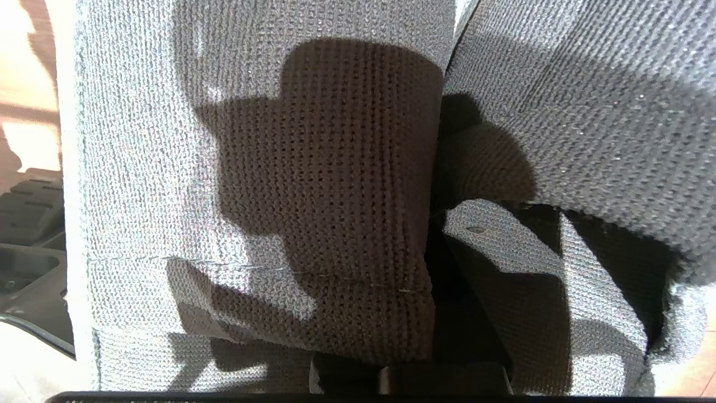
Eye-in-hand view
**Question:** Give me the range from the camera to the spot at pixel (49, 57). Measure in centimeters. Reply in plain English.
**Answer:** In this image, the depth of the spot at pixel (49, 57) is roughly 39.2 cm.

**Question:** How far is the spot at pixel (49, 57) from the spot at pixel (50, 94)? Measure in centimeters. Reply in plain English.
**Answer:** The straight-line distance between the spot at pixel (49, 57) and the spot at pixel (50, 94) is 4.2 cm.

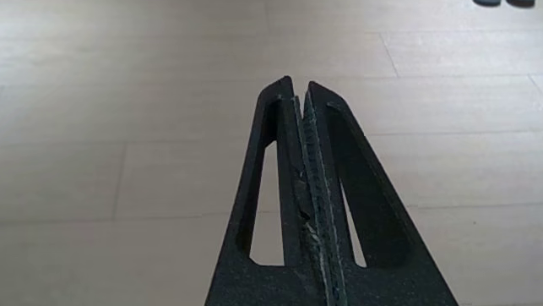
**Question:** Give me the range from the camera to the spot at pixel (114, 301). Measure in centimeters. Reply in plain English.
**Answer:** In this image, the depth of the spot at pixel (114, 301) is roughly 83.3 cm.

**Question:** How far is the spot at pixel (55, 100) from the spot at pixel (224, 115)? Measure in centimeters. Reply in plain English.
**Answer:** The straight-line distance between the spot at pixel (55, 100) and the spot at pixel (224, 115) is 37.3 cm.

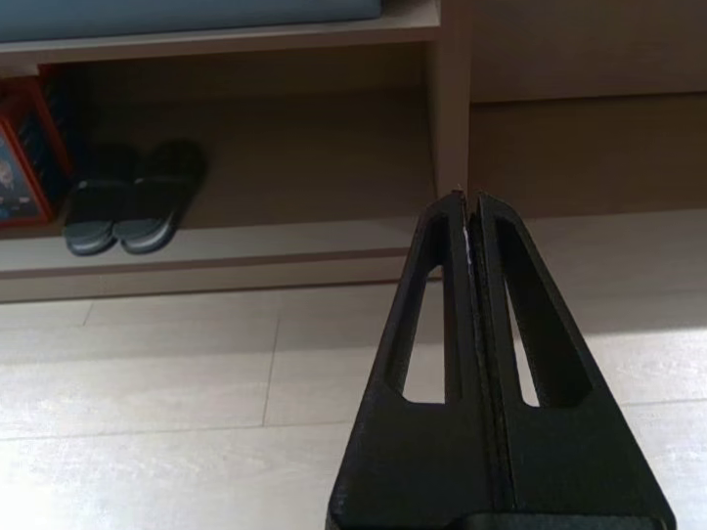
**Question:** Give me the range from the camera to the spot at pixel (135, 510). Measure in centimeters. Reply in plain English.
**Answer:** In this image, the depth of the spot at pixel (135, 510) is roughly 81.0 cm.

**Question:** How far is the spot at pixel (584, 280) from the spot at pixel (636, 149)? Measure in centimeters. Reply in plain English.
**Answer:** The straight-line distance between the spot at pixel (584, 280) and the spot at pixel (636, 149) is 38.9 cm.

